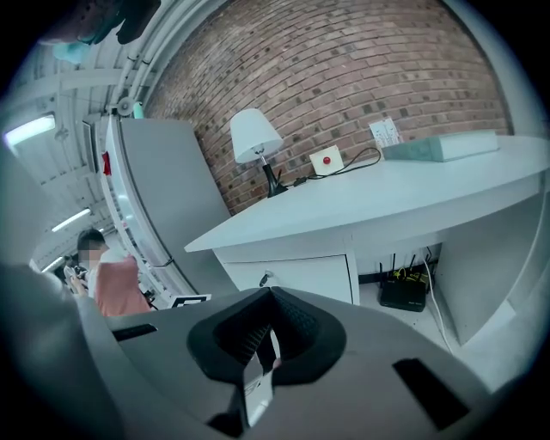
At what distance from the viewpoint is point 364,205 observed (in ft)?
0.306

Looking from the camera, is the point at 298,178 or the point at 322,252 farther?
the point at 298,178

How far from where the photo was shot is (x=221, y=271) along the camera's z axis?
26.54 inches

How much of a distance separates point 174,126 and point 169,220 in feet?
1.915

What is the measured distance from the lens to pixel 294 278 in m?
0.232

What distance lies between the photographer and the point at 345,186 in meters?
0.179

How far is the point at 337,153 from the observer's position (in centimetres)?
42.2

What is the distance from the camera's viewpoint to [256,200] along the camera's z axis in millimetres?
791

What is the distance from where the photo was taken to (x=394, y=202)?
0.252 ft

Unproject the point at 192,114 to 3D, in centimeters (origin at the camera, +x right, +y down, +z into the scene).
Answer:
(-59.3, -78.1, 68.5)

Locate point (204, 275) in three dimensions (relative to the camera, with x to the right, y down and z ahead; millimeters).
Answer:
(-354, 268, 585)

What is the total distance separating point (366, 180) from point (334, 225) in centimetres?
12.7

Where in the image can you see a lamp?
(256, 138)

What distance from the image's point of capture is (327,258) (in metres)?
0.186

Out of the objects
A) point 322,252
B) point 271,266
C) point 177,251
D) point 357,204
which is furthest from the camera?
point 177,251

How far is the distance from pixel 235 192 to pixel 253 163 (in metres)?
0.243

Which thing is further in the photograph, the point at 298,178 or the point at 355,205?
the point at 298,178

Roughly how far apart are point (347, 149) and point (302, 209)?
1.779ft
